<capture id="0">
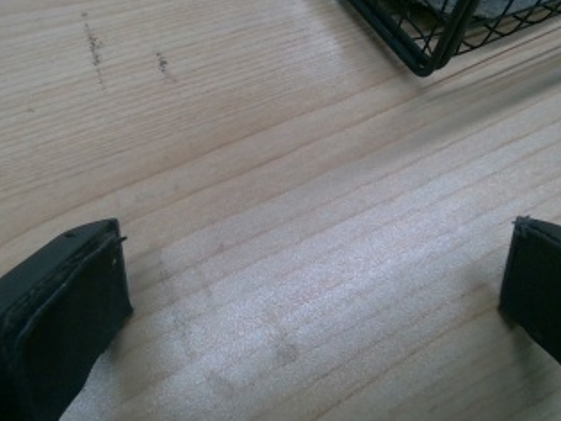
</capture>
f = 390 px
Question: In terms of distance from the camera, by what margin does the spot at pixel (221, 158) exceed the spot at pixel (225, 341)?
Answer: That's about 23 mm.

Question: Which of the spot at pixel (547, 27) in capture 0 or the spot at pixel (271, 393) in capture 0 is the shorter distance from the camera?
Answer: The spot at pixel (271, 393) in capture 0 is the nearer one.

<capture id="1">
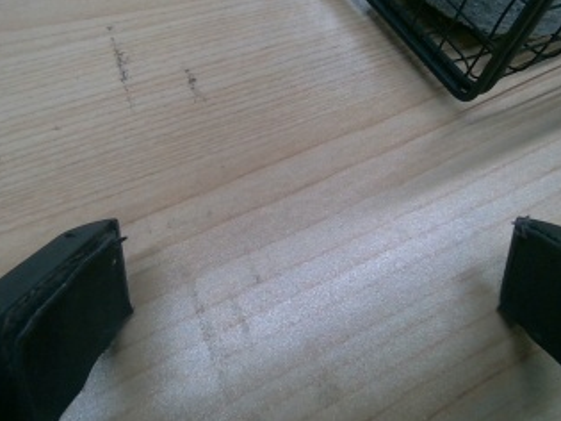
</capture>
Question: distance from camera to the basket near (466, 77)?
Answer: Its depth is about 112 mm.

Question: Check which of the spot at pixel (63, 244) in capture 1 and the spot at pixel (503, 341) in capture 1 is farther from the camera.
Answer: The spot at pixel (503, 341) in capture 1 is further away.

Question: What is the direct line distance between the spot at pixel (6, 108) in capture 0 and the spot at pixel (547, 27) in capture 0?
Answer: Roughly 190 mm.

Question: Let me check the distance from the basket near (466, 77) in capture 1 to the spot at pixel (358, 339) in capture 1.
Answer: I get 80 mm.

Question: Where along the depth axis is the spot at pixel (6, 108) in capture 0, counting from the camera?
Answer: 123 mm from the camera.

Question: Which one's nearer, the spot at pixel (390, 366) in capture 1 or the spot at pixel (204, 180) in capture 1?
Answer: I'd say the spot at pixel (390, 366) in capture 1.

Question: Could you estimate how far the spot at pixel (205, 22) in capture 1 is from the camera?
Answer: Roughly 141 mm.

